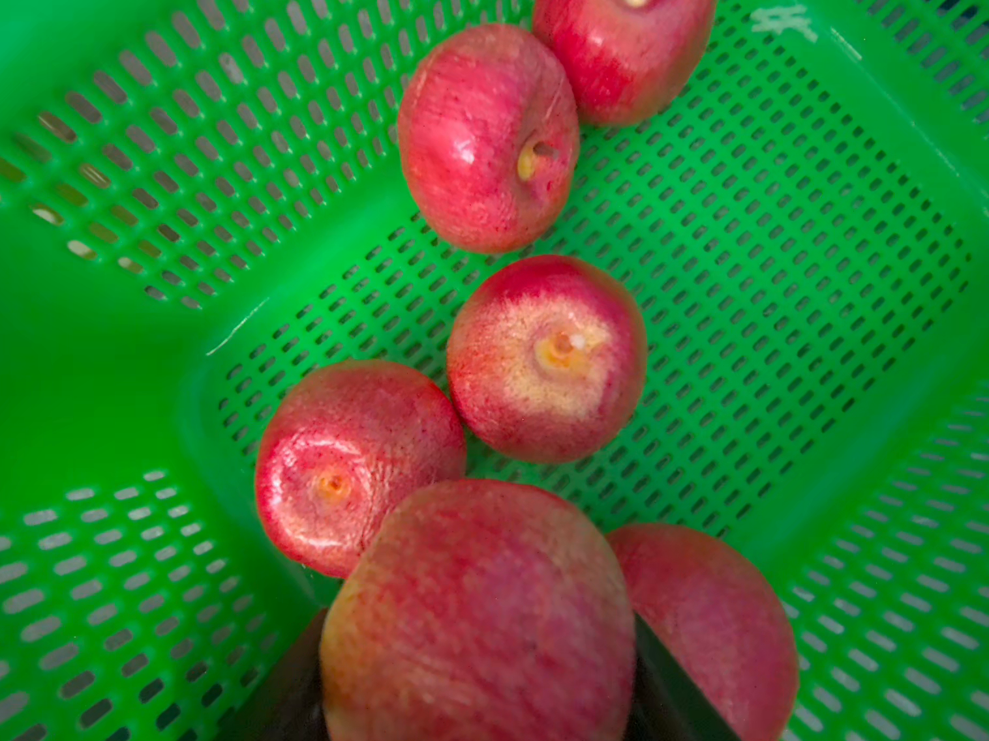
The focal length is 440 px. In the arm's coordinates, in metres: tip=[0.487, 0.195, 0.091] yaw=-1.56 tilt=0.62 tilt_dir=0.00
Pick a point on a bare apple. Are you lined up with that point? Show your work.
Bare apple: at (477, 569)
Where the gripper would land if it went straight down: (479, 632)
Offset right in the picture ≈ -0.001 m
Offset up in the picture ≈ 0.019 m
Picture right, in the arm's axes = (cos(yaw), sin(yaw)) = (cos(-1.56), sin(-1.56)) = (0.011, -1.000)
Picture up, in the arm's axes = (-sin(yaw), cos(yaw)) = (1.000, 0.011)
Move = offset right · picture right + offset up · picture up = -0.001 · (0.011, -1.000) + 0.019 · (1.000, 0.011) = (0.019, 0.001) m
Target = tip + move = (0.487, 0.195) + (0.019, 0.001) = (0.506, 0.196) m
Length of the move = √(0.019² + 0.001²) = 0.019 m
Lined up (within 0.02 m)? 0.019 < 0.02, so yes
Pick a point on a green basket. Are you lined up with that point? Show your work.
Green basket: at (812, 338)
Where the gripper would land if it went straight down: (479, 632)
Offset right in the picture ≈ 0.134 m
Offset up in the picture ≈ 0.080 m
Picture right, in the arm's axes = (cos(yaw), sin(yaw)) = (cos(-1.56), sin(-1.56)) = (0.011, -1.000)
Picture up, in the arm's axes = (-sin(yaw), cos(yaw)) = (1.000, 0.011)
Move = offset right · picture right + offset up · picture up = 0.134 · (0.011, -1.000) + 0.080 · (1.000, 0.011) = (0.081, -0.133) m
Target = tip + move = (0.487, 0.195) + (0.081, -0.133) = (0.568, 0.062) m
Length of the move = √(0.081² + (-0.133)²) = 0.156 m
Lined up (within 0.02 m)? 0.156 ≥ 0.02, so no
